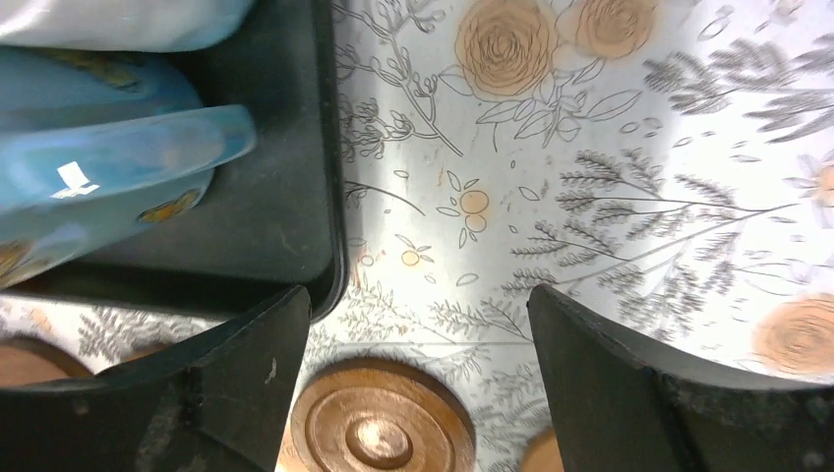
The approach-axis offset between the TCP and the blue butterfly cup is 0.5 inches.
The forward offset of the black rectangular tray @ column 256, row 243 from the gripper's fingertips along the tool axis is 2.4 inches.
The black rectangular tray is positioned to the gripper's left.
